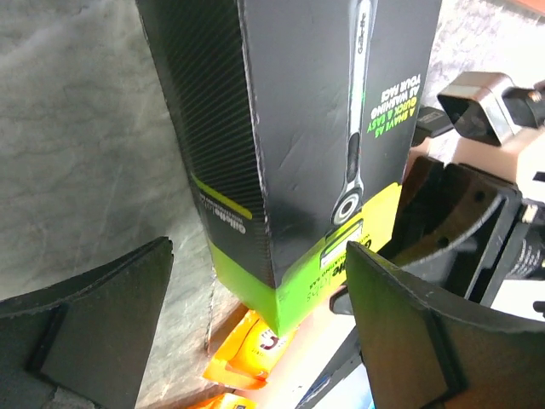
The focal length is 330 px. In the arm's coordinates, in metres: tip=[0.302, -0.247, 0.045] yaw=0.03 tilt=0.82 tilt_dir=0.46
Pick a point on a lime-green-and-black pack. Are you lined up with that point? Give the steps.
Lime-green-and-black pack: pixel (292, 95)
Where the gripper would land if lowered straight down: (258, 246)
Gap right in the picture ≈ -0.004 m
Gap up in the picture ≈ 0.071 m
Picture right, in the arm's axes = (cos(yaw), sin(yaw)) = (cos(0.03), sin(0.03)) = (1.000, 0.030)
Picture up, in the arm's axes = (-sin(yaw), cos(yaw)) = (-0.030, 1.000)
Move = gap right * picture right + gap up * picture up = -0.004 * (1.000, 0.030) + 0.071 * (-0.030, 1.000) = (-0.006, 0.071) m
Goal = tip + move = (0.302, -0.247) + (-0.006, 0.071) = (0.296, -0.176) m
Length of the move = sqrt((-0.006)^2 + 0.071^2) = 0.071 m
Lined up (within 0.02 m)? 0.071 >= 0.02, so no
